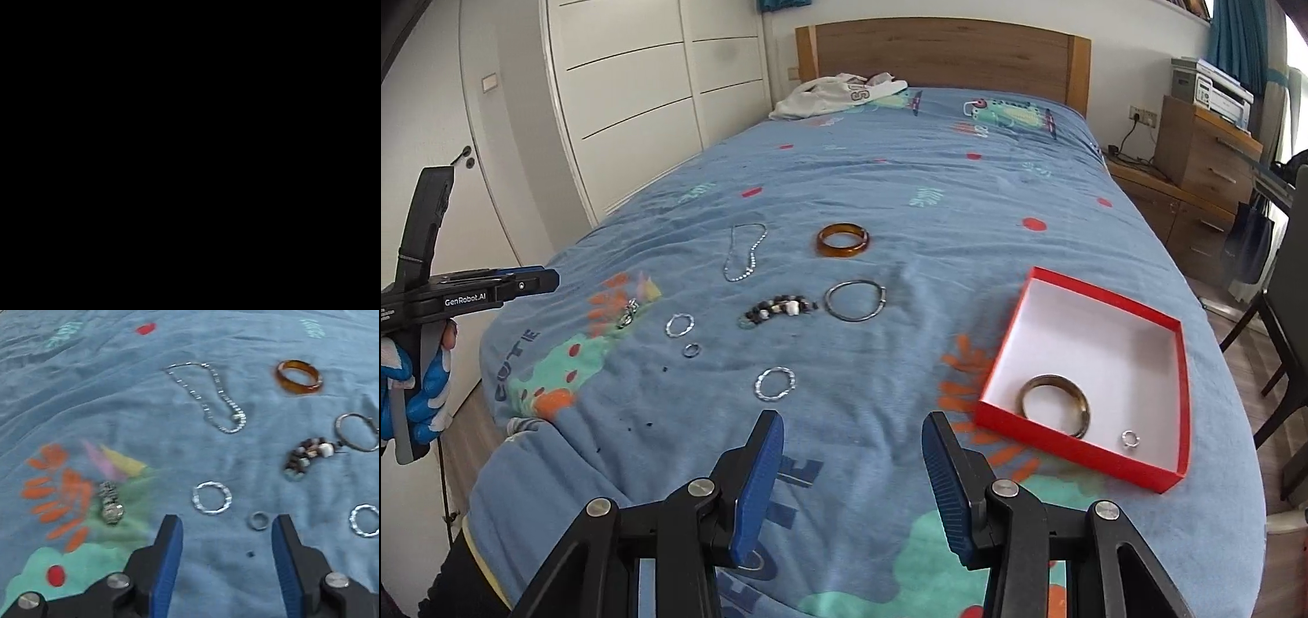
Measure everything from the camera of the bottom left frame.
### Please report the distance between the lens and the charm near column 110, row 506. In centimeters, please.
32.4 centimeters.

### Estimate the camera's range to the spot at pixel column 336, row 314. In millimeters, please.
638 millimeters.

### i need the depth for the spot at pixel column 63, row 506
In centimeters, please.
32.3 centimeters.

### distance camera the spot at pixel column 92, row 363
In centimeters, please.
46.6 centimeters.

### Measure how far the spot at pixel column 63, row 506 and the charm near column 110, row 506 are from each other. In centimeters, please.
5.6 centimeters.

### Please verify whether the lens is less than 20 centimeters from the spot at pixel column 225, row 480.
Nope.

